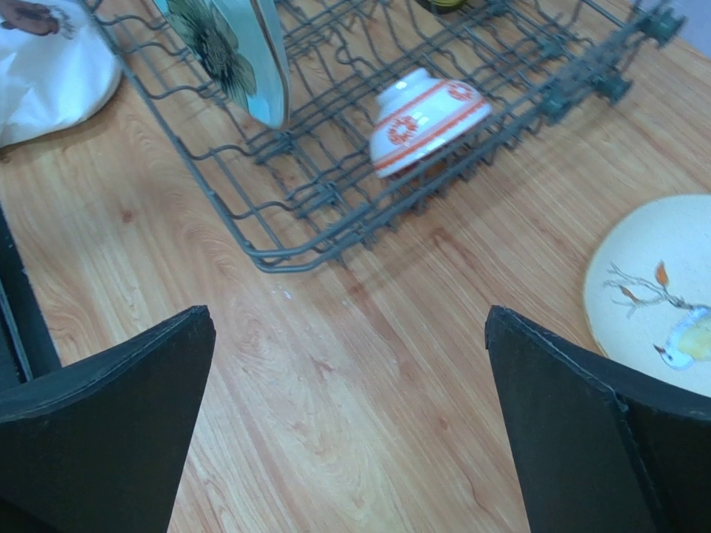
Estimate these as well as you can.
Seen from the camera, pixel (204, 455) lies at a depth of 39.8cm.
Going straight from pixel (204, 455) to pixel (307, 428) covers 9.0cm.
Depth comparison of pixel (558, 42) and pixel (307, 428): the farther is pixel (558, 42).
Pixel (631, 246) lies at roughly 40.9cm from the camera.
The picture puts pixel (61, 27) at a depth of 51.4cm.
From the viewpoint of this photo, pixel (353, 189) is 47.6cm away.
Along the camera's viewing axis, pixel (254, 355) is 42.5cm out.
